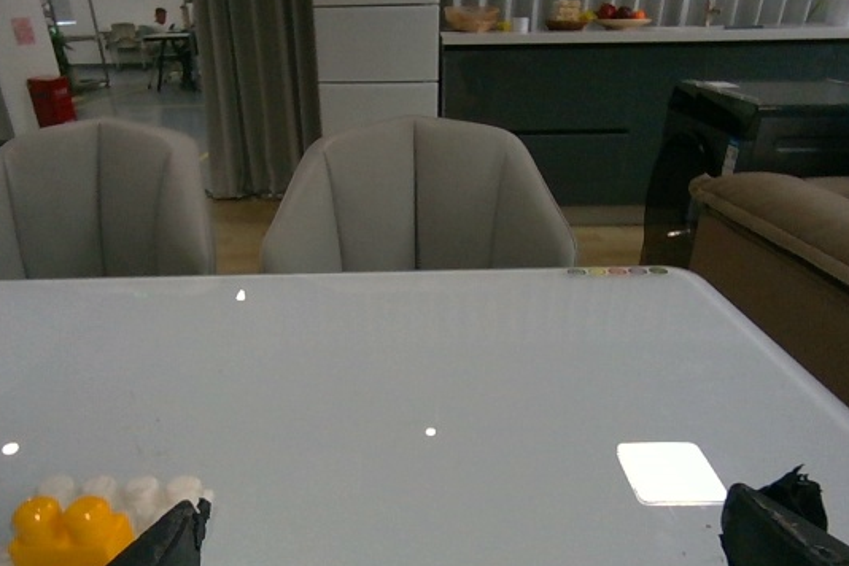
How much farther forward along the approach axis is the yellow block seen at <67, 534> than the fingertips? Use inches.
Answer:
7.8 inches
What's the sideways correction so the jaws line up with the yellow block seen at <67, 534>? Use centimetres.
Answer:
19.8 centimetres left
